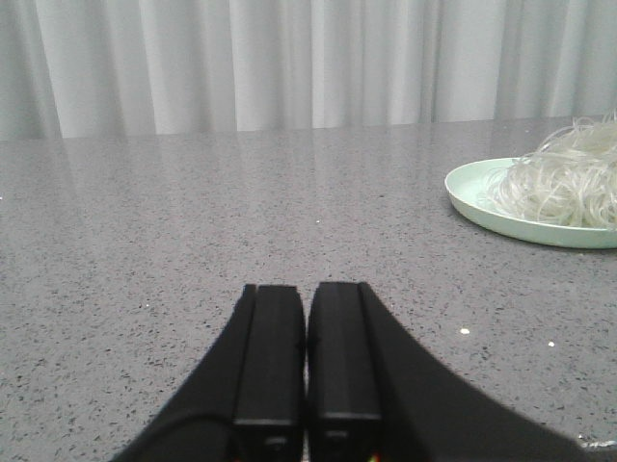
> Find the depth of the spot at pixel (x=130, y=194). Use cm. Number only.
50.4
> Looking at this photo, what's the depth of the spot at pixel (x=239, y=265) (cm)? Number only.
34.6
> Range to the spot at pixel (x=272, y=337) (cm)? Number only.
9.2
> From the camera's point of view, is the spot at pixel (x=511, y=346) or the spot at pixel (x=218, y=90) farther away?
spot at pixel (x=218, y=90)
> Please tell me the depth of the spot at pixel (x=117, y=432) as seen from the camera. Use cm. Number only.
20.7
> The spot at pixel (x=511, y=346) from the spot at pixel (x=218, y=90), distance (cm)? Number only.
64.5
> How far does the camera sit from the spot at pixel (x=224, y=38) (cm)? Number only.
74.2
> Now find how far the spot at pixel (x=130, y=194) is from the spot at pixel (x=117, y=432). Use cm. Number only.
33.5
